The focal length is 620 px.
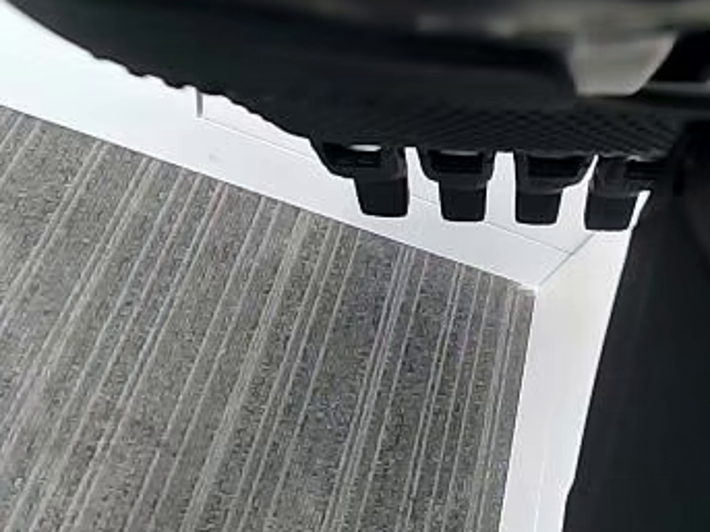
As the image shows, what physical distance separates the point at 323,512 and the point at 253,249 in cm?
27.0

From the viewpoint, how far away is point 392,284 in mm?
682

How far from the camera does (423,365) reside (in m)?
0.65

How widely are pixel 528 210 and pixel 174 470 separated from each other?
0.52 meters

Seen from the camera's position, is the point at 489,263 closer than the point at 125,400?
No

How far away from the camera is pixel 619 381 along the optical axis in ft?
0.18

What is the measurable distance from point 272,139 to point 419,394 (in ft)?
0.94

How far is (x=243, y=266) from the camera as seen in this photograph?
0.67 meters

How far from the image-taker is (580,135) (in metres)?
0.07

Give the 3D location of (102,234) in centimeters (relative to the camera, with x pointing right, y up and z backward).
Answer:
(-23.0, 2.8, -65.7)

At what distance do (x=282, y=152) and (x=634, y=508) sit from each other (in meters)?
0.60

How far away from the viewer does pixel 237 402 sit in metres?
0.61

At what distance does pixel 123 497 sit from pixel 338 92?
1.873 feet

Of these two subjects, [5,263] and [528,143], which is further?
[5,263]

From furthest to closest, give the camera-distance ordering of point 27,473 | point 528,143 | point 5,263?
point 5,263 → point 27,473 → point 528,143

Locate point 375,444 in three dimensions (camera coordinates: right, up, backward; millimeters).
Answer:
(20, -174, -609)

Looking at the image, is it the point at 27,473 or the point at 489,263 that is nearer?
the point at 27,473

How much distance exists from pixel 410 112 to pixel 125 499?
56.9 cm

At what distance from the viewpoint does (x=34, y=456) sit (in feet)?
1.87

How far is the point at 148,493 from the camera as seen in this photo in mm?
568

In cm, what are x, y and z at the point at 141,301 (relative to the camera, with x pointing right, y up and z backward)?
(-19.1, -3.4, -63.6)

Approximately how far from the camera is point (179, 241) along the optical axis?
2.184ft

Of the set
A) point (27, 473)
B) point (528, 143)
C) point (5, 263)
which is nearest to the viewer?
point (528, 143)
